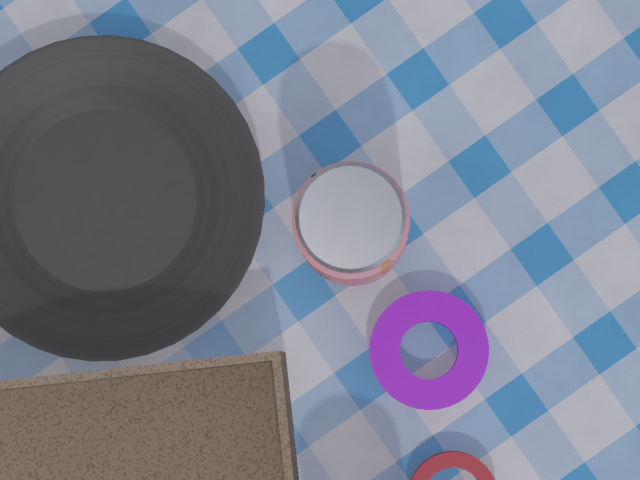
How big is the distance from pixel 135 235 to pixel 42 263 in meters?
0.05

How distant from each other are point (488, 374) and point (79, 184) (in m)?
0.25

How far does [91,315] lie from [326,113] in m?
0.17

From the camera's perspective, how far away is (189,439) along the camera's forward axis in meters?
1.28

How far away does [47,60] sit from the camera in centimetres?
128.1

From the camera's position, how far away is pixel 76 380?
3.983 ft

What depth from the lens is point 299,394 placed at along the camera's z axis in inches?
50.62

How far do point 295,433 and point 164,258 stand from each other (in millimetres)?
121

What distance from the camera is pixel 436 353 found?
1.28 metres

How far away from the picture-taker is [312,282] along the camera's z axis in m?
1.29

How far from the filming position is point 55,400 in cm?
128.6

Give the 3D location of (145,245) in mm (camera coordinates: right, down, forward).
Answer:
(-97, 3, 1289)

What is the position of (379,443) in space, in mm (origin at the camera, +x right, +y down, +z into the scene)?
(33, 113, 1283)

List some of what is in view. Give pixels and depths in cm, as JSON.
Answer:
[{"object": "plate", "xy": [120, 198], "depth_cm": 129.1}]

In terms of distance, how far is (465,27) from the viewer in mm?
1296
